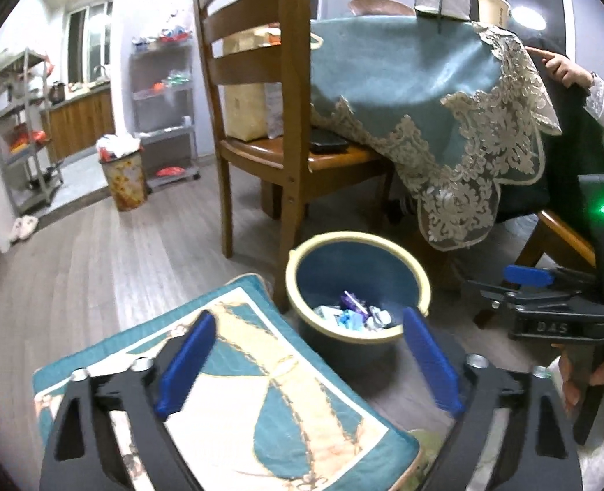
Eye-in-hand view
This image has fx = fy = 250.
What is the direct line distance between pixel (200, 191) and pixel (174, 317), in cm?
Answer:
Just about 101.4 cm.
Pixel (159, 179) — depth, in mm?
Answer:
It's about 1249 mm away.
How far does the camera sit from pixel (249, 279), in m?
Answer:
About 0.471 m from the camera.
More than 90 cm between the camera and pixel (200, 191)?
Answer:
yes
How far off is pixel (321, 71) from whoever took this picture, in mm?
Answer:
It's 509 mm away.
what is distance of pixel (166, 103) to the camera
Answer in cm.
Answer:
The camera is 113.9 cm from pixel (166, 103).
